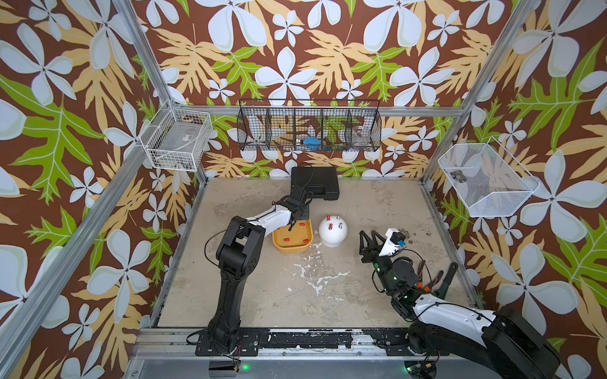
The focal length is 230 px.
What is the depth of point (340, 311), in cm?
82.3
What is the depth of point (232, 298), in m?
0.60
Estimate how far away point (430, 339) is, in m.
0.62
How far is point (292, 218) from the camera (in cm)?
76.8
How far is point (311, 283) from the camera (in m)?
0.88
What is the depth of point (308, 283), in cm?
88.3
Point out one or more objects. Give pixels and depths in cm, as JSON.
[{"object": "black base rail", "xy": [249, 342], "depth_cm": 75.5}, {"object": "white wire basket", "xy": [184, 145], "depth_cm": 83.4}, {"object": "black plastic tool case", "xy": [305, 181], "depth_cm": 115.8}]
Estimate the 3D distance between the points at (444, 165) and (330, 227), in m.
0.63
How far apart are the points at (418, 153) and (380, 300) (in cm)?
73.1
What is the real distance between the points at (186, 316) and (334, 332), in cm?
52.1
